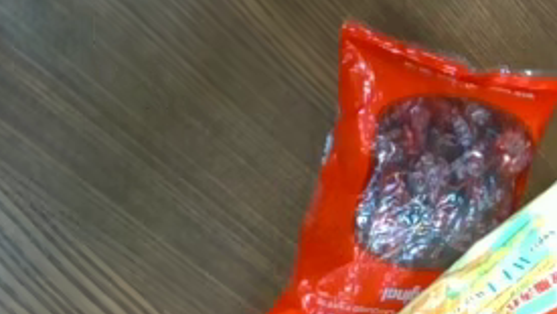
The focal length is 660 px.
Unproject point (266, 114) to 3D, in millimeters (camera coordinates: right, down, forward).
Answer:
(-5, -18, 301)

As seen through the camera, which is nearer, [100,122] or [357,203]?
[357,203]

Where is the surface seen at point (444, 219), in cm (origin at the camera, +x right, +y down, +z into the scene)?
(7.2, 2.7, 27.9)

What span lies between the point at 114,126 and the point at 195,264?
0.071 m

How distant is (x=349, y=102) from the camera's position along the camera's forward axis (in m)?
0.270

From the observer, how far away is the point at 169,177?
29.9cm

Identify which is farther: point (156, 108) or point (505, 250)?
point (156, 108)

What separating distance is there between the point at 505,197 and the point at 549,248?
0.031 meters

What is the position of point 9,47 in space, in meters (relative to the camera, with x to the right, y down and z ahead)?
(-0.111, -0.044, 0.289)

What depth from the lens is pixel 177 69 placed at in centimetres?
29.6

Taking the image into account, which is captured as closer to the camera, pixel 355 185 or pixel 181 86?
pixel 355 185

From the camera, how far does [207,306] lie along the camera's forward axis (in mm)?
306

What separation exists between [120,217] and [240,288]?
63mm

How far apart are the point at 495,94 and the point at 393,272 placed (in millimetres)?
88

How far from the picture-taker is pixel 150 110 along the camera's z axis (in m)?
0.296

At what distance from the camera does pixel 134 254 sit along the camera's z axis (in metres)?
0.301

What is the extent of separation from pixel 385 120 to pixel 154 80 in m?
0.102

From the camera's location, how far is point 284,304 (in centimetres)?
28.9

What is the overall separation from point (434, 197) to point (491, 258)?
0.036m

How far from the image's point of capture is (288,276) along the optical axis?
0.308 m

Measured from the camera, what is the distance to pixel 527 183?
315mm
